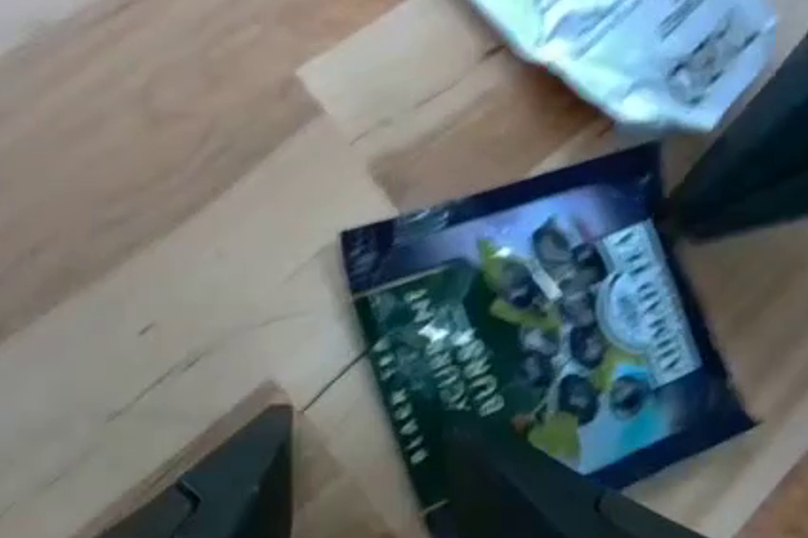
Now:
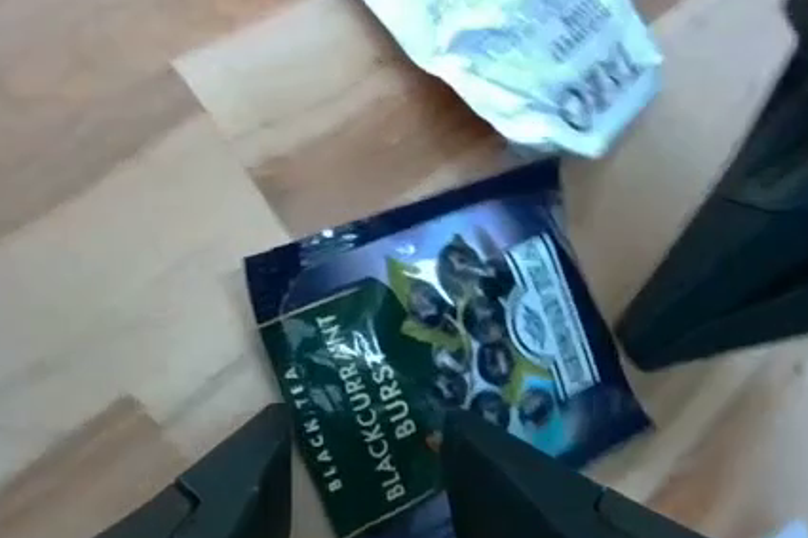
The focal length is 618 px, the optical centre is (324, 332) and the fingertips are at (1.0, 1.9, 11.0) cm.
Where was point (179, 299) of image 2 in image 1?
[310, 292]
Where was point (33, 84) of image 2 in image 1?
[172, 103]
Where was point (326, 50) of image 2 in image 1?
[434, 48]
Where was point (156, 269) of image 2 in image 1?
[289, 266]
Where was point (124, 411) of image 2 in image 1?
[266, 395]
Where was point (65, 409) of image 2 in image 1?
[217, 395]
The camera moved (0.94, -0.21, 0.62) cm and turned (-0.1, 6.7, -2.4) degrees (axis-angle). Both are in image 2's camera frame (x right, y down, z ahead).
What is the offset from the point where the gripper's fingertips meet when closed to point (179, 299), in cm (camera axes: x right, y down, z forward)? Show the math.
Match in image 1: (310, 292)
Lens distortion: small
With the camera's turn undone = (310, 292) rotated by (0.1, -6.7, 2.4) degrees = (239, 288)
Disparity in x = 239 - 179 = 60 px
Pixels from centre = 239 - 324 = -85 px
Depth = (focal length × move right - pixels from centre × move ahead) / disparity = (618 × 0.94 - (-85) × 0.62) / 60 = (580.92 - (-52.7)) / 60 = 633.62 / 60 = 10.6 cm
Right of the camera = (x - centre x) × depth / focal length = (179 - 324) × 10.6 / 618 = -2.5 cm
Down from the camera = (y - centre y) × depth / focal length = (299 - 332) × 10.6 / 618 = -0.6 cm
Offset = (right, down, depth) - fingertips = (-2.5, -0.6, 10.6) - (1.0, 1.9, 11.0) = (-3.5, -2.5, -0.4) cm
Between the fingers? no
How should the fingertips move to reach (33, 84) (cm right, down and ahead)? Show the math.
Match in image 1: (172, 103)
Lens distortion: small
With the camera's turn undone = (172, 103) rotated by (0.1, -6.7, 2.4) degrees = (103, 86)
Disparity in x = 103 - 33 = 70 px
Pixels from centre = 103 - 324 = -221 px
Depth = (focal length × move right - pixels from centre × move ahead) / disparity = (618 × 0.94 - (-221) × 0.62) / 70 = (580.92 - (-137.02)) / 70 = 717.94 / 70 = 10.3 cm
Right of the camera = (x - centre x) × depth / focal length = (33 - 324) × 10.3 / 618 = -4.9 cm
Down from the camera = (y - centre y) × depth / focal length = (84 - 332) × 10.3 / 618 = -4.1 cm
Offset = (right, down, depth) - fingertips = (-4.9, -4.1, 10.3) - (1.0, 1.9, 11.0) = (-5.9, -6.0, -0.7) cm
Between the fingers? no
